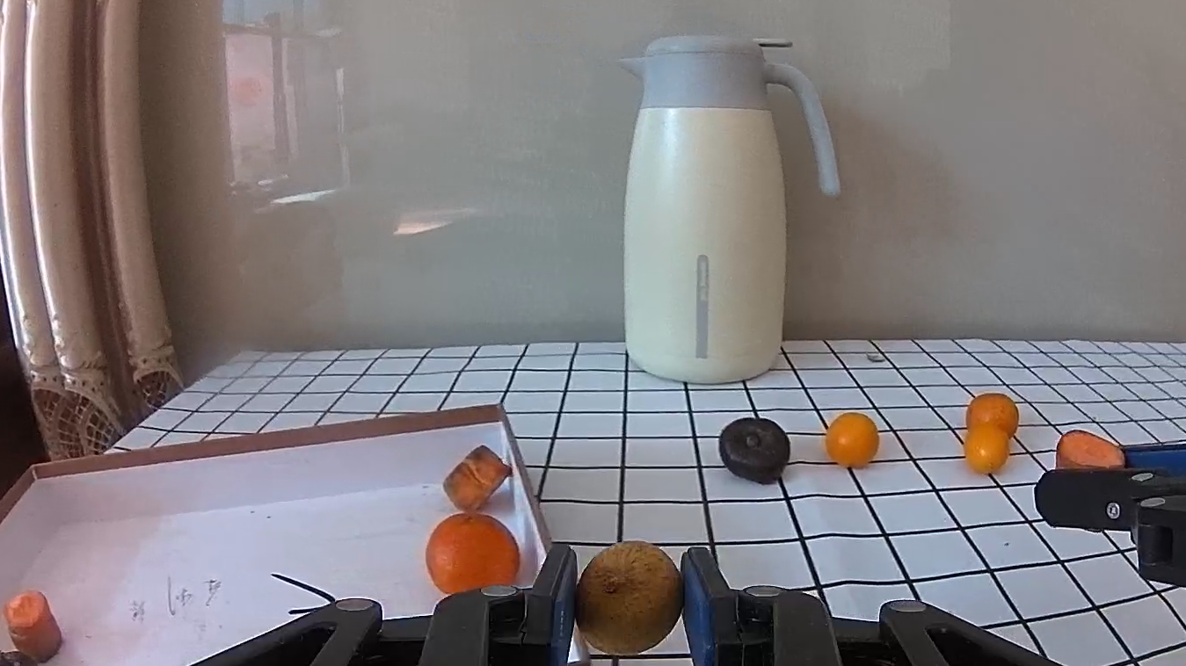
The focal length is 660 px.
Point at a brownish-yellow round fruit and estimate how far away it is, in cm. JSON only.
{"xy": [629, 595], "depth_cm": 13.0}
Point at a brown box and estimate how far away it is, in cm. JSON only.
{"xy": [218, 453], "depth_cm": 33.5}
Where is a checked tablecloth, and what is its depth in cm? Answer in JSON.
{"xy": [894, 570], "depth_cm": 30.1}
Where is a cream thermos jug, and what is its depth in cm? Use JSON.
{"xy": [704, 219], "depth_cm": 46.9}
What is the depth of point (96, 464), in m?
0.31
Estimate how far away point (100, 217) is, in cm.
50.2
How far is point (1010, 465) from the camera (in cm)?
38.6
